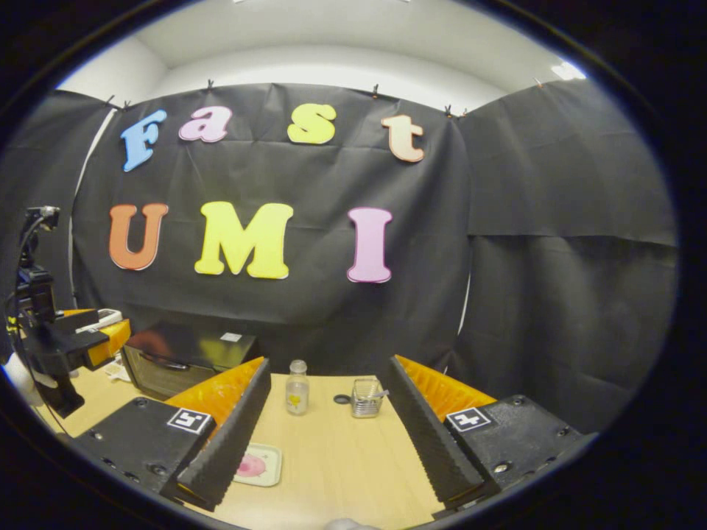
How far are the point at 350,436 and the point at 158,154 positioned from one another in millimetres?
1329

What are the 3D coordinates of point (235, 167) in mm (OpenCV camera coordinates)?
(-445, -439, 757)

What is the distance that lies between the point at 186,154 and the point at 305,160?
0.507 metres

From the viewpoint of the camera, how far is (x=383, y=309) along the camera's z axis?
0.878 m

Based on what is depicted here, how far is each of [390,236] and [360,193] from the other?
0.219 m

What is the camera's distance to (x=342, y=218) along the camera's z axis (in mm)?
855

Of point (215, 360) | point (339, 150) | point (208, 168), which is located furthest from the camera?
point (339, 150)

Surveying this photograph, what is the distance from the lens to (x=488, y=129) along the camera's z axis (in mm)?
771

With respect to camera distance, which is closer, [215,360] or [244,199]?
[215,360]

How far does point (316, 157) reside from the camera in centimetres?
83.2

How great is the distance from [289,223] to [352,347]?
578mm

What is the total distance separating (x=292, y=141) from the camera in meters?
0.820

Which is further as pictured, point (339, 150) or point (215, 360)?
point (339, 150)

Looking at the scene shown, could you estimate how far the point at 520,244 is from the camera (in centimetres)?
66.4

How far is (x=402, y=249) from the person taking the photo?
895 millimetres

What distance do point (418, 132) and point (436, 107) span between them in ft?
1.082

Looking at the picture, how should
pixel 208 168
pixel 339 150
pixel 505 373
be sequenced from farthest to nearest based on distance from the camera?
pixel 339 150
pixel 208 168
pixel 505 373

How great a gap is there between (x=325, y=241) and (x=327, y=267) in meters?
0.105

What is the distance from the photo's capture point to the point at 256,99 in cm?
76.3

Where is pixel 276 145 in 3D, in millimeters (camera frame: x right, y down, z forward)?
(-292, -551, 795)

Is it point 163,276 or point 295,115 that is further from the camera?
point 295,115

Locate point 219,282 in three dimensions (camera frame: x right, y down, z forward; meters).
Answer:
(-0.479, 0.069, 0.748)

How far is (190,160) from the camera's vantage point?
68.5cm
